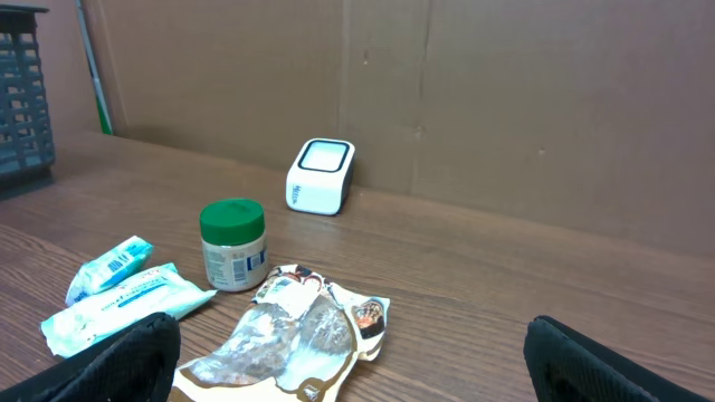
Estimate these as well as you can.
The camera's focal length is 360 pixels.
Input: From the camera's point of view, is the spot at pixel column 217, row 296 more than 20 centimeters away? (Y/N)
Output: Y
Input: Tell me which of the spot at pixel column 184, row 112 and the spot at pixel column 320, row 51 is more distant from the lens. Reply in plain English.
Output: My answer is the spot at pixel column 184, row 112.
Input: depth from camera for the spot at pixel column 694, row 137
Reply in plain English.
Output: I'd estimate 45.8 centimeters.
Input: camera to the spot at pixel column 150, row 206 distance pls
Reply in plain English.
Output: Close to 56.9 centimeters.
